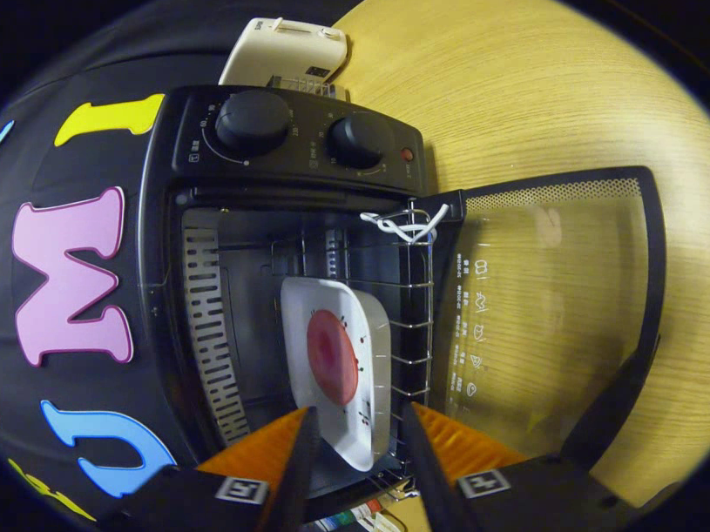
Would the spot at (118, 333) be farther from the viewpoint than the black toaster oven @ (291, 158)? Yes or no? yes
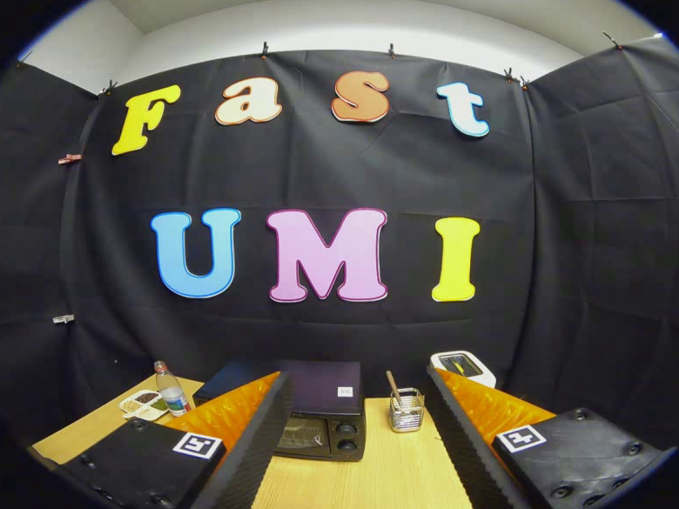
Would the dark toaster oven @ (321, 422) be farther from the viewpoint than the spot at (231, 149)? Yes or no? no
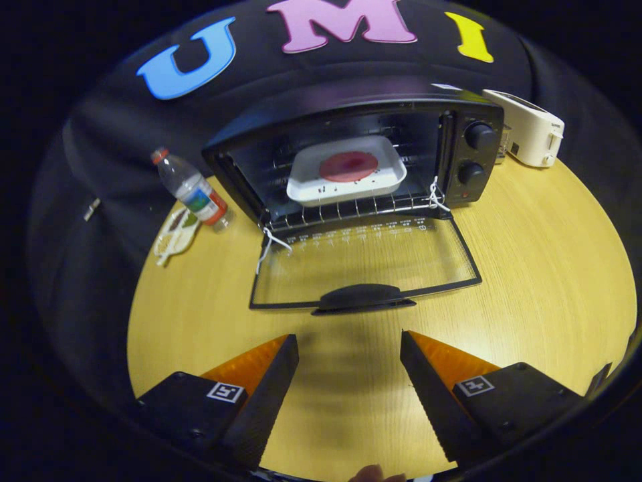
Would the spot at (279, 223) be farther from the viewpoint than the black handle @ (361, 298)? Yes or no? yes
